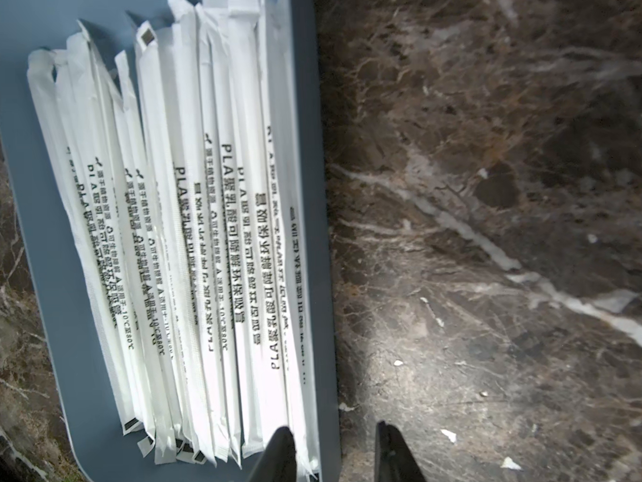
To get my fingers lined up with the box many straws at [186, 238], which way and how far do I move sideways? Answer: 8.6 centimeters left
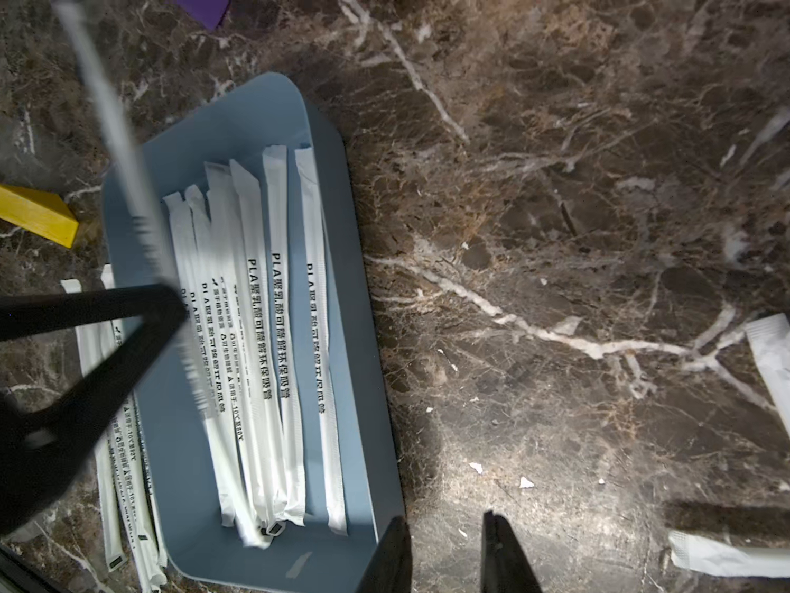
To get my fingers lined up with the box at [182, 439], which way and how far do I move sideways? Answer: 19.7 centimeters left
